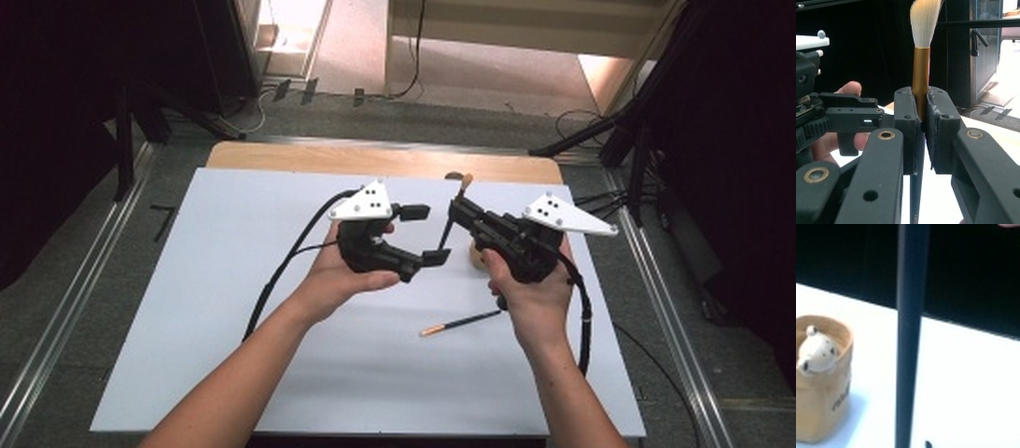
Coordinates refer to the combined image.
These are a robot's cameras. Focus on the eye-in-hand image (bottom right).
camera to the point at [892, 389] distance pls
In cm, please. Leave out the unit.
37.9
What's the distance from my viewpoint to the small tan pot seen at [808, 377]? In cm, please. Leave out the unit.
27.1
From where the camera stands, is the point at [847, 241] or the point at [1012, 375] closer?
point at [1012, 375]
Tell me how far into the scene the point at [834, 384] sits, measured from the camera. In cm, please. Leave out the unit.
29.0
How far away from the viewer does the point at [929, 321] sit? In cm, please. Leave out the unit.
48.7
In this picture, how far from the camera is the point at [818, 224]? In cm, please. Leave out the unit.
105.9
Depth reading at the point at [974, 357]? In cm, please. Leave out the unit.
44.0
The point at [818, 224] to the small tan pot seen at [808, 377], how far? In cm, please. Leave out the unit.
88.8
